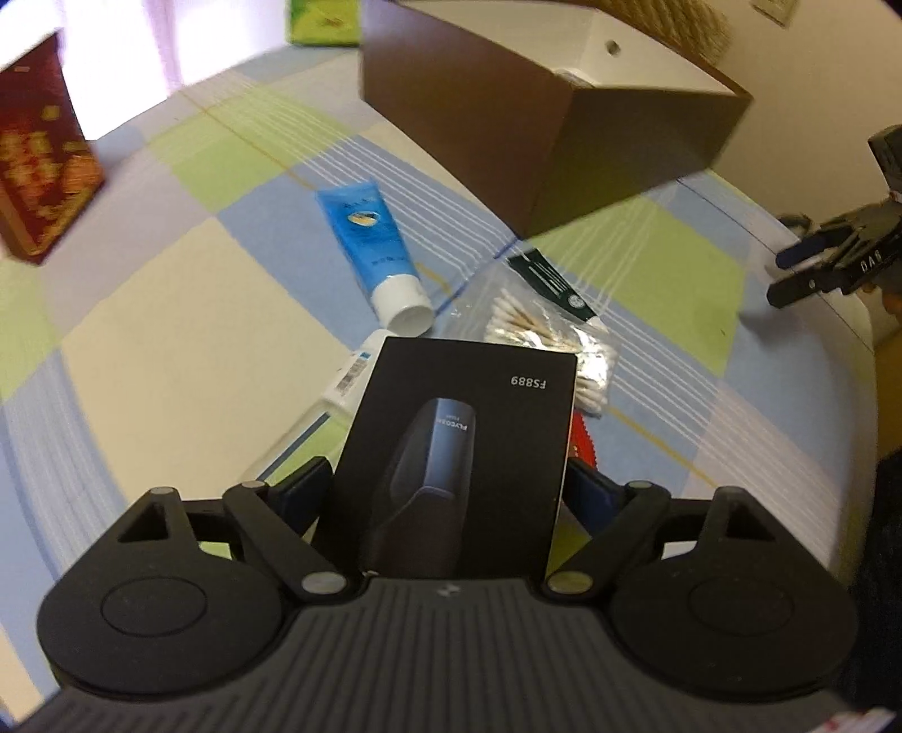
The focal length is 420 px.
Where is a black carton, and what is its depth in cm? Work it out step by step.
Pixel: (463, 446)
Edges: (344, 449), (563, 474)
Size in pixels = sqrt((563 - 344)^2 + (474 - 449)^2) = 220 px
Physical size: about 7.3 cm
Depth = focal length * physical size / size in pixels = 420 * 7.3 / 220 = 13.9 cm
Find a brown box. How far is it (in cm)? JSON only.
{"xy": [508, 130], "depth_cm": 22.8}
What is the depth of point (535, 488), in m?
0.125
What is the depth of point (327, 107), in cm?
33.9
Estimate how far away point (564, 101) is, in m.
0.183
